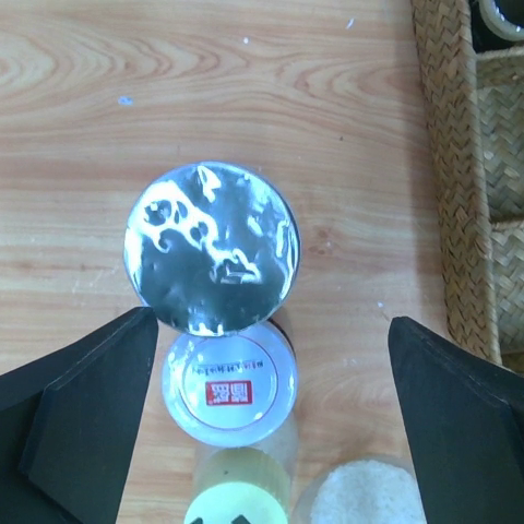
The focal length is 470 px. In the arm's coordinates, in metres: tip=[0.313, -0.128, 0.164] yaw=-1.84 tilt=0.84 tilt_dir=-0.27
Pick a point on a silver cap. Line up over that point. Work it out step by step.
Silver cap: pixel (211, 255)
Going straight down, the gripper lands at: (270, 325)
Offset right in the image ≈ -0.018 m
Offset up in the image ≈ 0.022 m
Image right, in the arm's axes = (cos(yaw), sin(yaw)) = (cos(-1.84), sin(-1.84)) = (-0.266, -0.964)
Image up, in the arm's axes = (-sin(yaw), cos(yaw)) = (0.964, -0.266)
Move = offset right · image right + offset up · image up = -0.018 · (-0.266, -0.964) + 0.022 · (0.964, -0.266) = (0.026, 0.011) m
New position = tip + move = (0.313, -0.128) + (0.026, 0.011) = (0.339, -0.117) m
Distance to move = √(0.026² + 0.011²) = 0.028 m
Lined up to begin with (within 0.02 m)? 0.028 ≥ 0.02, so no
